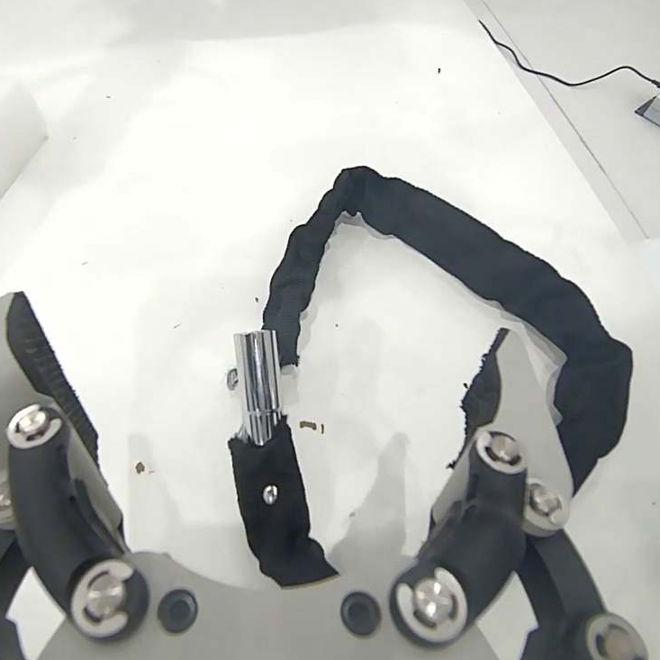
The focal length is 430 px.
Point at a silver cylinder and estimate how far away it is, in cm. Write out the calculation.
Pixel: (258, 366)
Opposite edges: (255, 331), (262, 444)
Size in pixels = sqrt((262 - 255)**2 + (444 - 331)**2) = 113 px
Actual size ~ 4.9 cm
Depth = focal length * actual size / size in pixels = 430 * 4.9 / 113 = 18.6 cm
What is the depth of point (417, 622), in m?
0.056
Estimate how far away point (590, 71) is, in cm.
134.9
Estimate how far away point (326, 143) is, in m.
0.316
